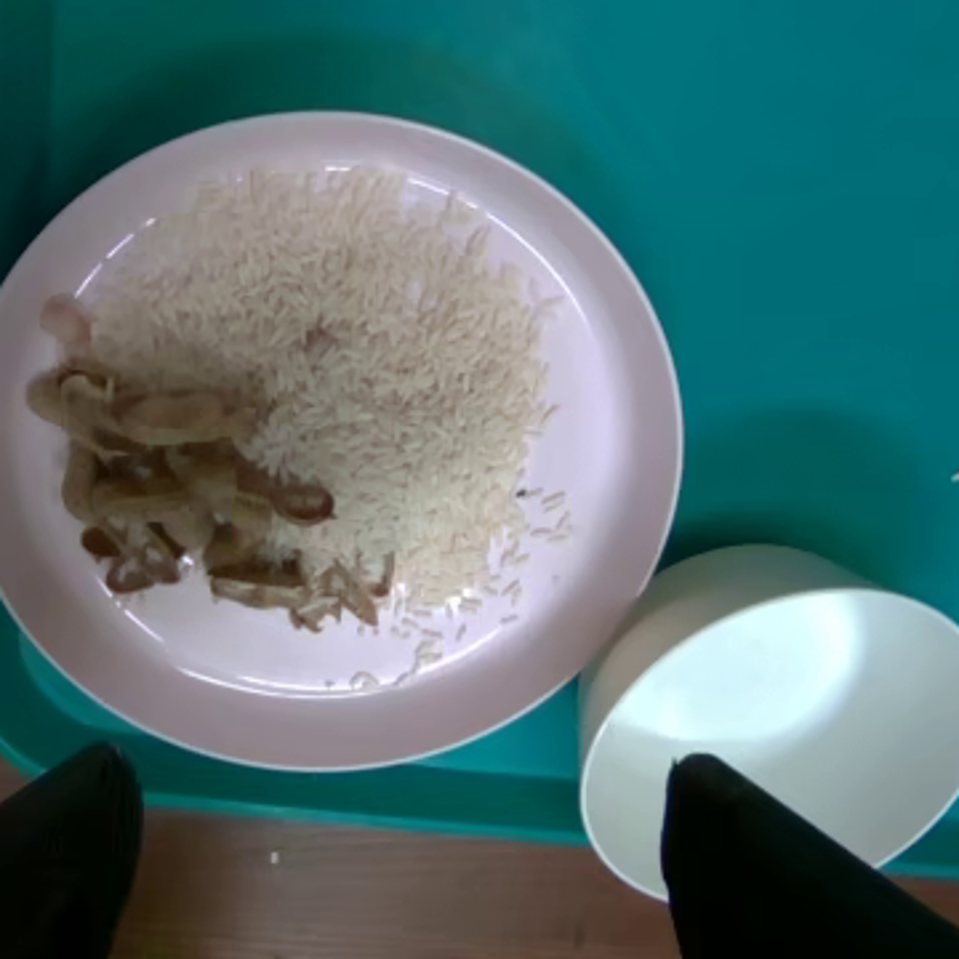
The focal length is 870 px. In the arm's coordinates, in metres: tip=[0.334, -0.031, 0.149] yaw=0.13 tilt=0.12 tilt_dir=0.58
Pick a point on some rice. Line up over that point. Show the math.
Rice: at (310, 294)
Spot straight below the gripper: (346, 404)
Gap right in the image ≈ -0.008 m
Gap up in the image ≈ 0.027 m
Image right, in the arm's axes = (cos(yaw), sin(yaw)) = (cos(0.13), sin(0.13)) = (0.992, 0.130)
Image up, in the arm's axes = (-sin(yaw), cos(yaw)) = (-0.130, 0.992)
Move = gap right × image right + gap up × image up = -0.008 × (0.992, 0.130) + 0.027 × (-0.130, 0.992) = (-0.011, 0.026) m
Goal = tip + move = (0.334, -0.031) + (-0.011, 0.026) = (0.323, -0.005) m
Length of the move = √((-0.011)² + 0.026²) = 0.028 m
Lined up to begin with (within 0.02 m)? 0.028 ≥ 0.02, so no
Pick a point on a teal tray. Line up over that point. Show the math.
Teal tray: at (915, 190)
Spot straight below the gripper: (346, 404)
Gap right in the image ≈ 0.152 m
Gap up in the image ≈ 0.053 m
Image right, in the arm's axes = (cos(yaw), sin(yaw)) = (cos(0.13), sin(0.13)) = (0.992, 0.130)
Image up, in the arm's axes = (-sin(yaw), cos(yaw)) = (-0.130, 0.992)
Move = gap right × image right + gap up × image up = 0.152 × (0.992, 0.130) + 0.053 × (-0.130, 0.992) = (0.144, 0.072) m
Goal = tip + move = (0.334, -0.031) + (0.144, 0.072) = (0.478, 0.041) m
Length of the move = √(0.144² + 0.072²) = 0.161 m
Lined up to begin with (within 0.02 m)? 0.161 ≥ 0.02, so no
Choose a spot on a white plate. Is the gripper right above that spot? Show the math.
White plate: at (262, 693)
Spot straight below the gripper: (346, 404)
Gap right in the image ≈ -0.026 m
Gap up in the image ≈ -0.095 m
Image right, in the arm's axes = (cos(yaw), sin(yaw)) = (cos(0.13), sin(0.13)) = (0.992, 0.130)
Image up, in the arm's axes = (-sin(yaw), cos(yaw)) = (-0.130, 0.992)
Move = gap right × image right + gap up × image up = -0.026 × (0.992, 0.130) + (-0.095) × (-0.130, 0.992) = (-0.013, -0.098) m
Goal = tip + move = (0.334, -0.031) + (-0.013, -0.098) = (0.321, -0.129) m
Length of the move = √((-0.013)² + (-0.098)²) = 0.099 m
Lined up (within 0.02 m)? 0.099 ≥ 0.02, so no
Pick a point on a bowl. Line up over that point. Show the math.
Bowl: at (779, 667)
Spot straight below the gripper: (346, 404)
Gap right in the image ≈ 0.143 m
Gap up in the image ≈ -0.097 m
Image right, in the arm's axes = (cos(yaw), sin(yaw)) = (cos(0.13), sin(0.13)) = (0.992, 0.130)
Image up, in the arm's axes = (-sin(yaw), cos(yaw)) = (-0.130, 0.992)
Move = gap right × image right + gap up × image up = 0.143 × (0.992, 0.130) + (-0.097) × (-0.130, 0.992) = (0.154, -0.078) m
Goal = tip + move = (0.334, -0.031) + (0.154, -0.078) = (0.488, -0.109) m
Length of the move = √(0.154² + (-0.078)²) = 0.173 m
Lined up to begin with (within 0.02 m)? 0.173 ≥ 0.02, so no
